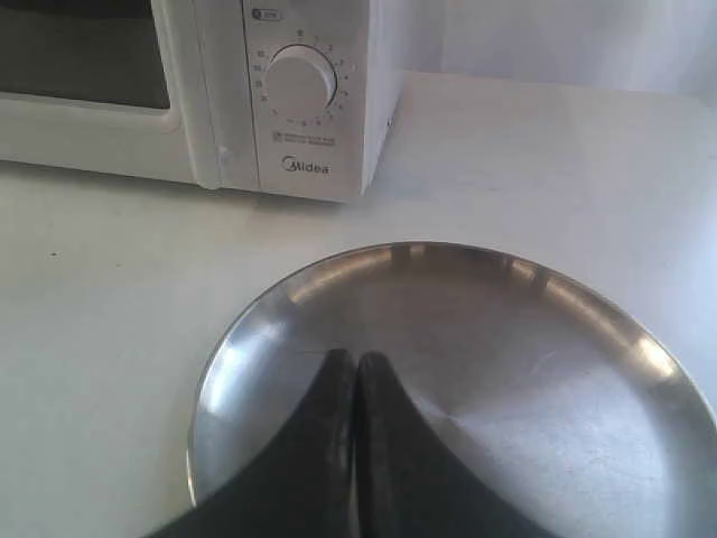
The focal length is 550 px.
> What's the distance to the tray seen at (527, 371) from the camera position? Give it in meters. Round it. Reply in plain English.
Seen from the camera, the tray seen at (527, 371) lies at a depth of 0.30 meters.
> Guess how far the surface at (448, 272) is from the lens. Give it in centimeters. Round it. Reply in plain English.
From where the picture was taken, the surface at (448, 272) is about 36 centimeters away.
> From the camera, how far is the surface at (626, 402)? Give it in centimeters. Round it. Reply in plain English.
The camera sees the surface at (626, 402) at a depth of 28 centimeters.
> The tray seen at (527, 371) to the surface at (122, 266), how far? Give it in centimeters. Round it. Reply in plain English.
Between the tray seen at (527, 371) and the surface at (122, 266), the distance is 28 centimeters.
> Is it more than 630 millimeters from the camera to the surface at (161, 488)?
No
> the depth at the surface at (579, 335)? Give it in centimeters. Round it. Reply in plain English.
The estimated depth of the surface at (579, 335) from the camera is 32 centimeters.
